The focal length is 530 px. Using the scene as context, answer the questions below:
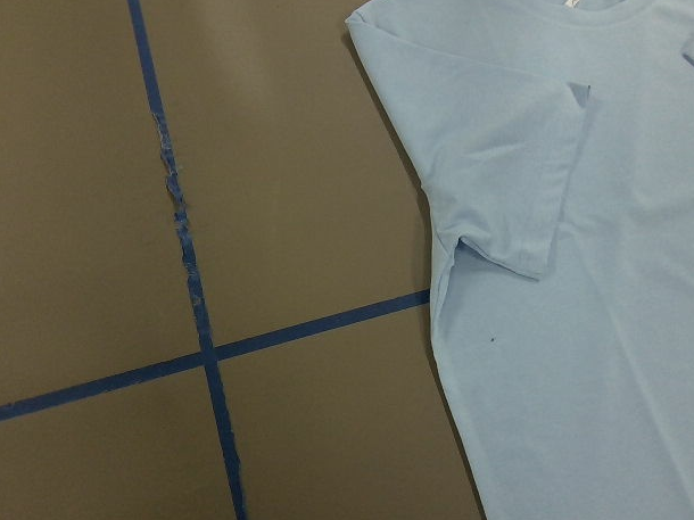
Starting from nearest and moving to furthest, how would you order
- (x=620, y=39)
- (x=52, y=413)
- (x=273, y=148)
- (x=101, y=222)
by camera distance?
1. (x=52, y=413)
2. (x=101, y=222)
3. (x=273, y=148)
4. (x=620, y=39)

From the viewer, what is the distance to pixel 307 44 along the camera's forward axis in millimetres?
459

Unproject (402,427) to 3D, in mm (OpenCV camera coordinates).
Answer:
(38, 116, 366)

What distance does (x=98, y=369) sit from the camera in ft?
1.195

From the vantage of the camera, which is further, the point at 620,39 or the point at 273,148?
the point at 620,39

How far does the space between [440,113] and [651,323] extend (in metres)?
0.231

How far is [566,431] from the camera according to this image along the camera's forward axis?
0.372 meters

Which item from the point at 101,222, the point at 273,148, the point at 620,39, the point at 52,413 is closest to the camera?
the point at 52,413

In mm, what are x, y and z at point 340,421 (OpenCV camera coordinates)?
(-4, 111, 364)

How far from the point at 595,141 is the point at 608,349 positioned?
0.573 feet

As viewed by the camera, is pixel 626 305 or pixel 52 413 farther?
pixel 626 305

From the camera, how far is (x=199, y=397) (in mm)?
363

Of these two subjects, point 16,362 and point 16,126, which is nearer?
point 16,362

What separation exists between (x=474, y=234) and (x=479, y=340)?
0.078 m

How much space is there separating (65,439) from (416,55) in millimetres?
402

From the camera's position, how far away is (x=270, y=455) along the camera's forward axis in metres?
0.355

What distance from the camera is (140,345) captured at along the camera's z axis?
37.1 cm

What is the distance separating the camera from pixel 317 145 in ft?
1.408

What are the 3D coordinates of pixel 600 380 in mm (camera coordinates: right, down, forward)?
(183, 87, 384)

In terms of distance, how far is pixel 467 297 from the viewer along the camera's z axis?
0.396 meters

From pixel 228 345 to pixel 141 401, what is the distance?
6.8cm

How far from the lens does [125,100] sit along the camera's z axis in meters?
0.430

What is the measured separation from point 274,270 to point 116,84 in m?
0.207
